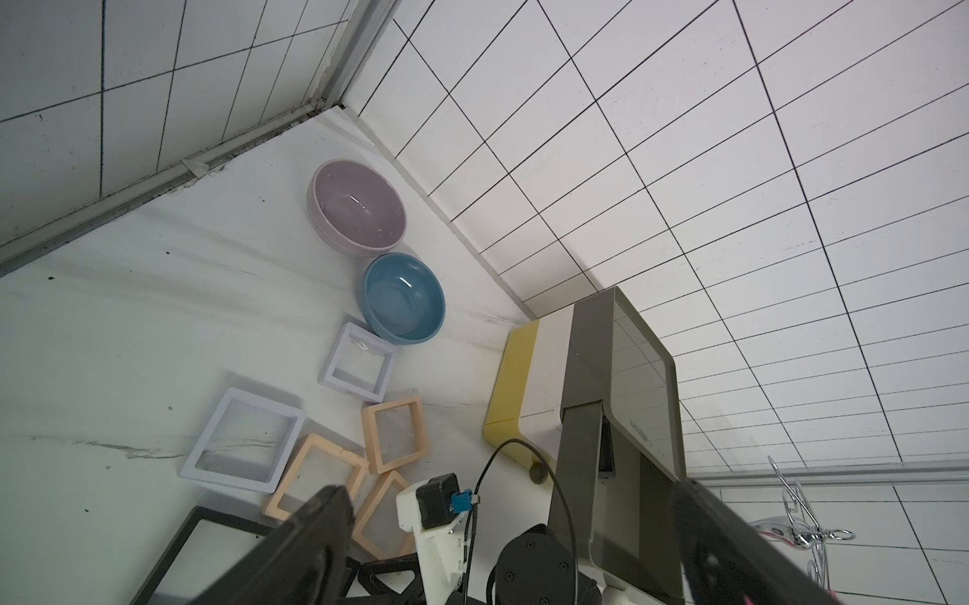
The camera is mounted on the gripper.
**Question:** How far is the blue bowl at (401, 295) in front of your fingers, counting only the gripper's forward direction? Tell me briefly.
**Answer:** Estimated 37.6cm.

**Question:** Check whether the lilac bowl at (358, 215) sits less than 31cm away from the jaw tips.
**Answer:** No

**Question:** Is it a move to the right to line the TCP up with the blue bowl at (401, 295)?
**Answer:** No

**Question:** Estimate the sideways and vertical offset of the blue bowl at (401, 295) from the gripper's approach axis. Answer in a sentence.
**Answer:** It's 13.8cm left and 12.1cm down.

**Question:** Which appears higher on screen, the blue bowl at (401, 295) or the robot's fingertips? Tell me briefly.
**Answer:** The blue bowl at (401, 295) is higher in the photo.

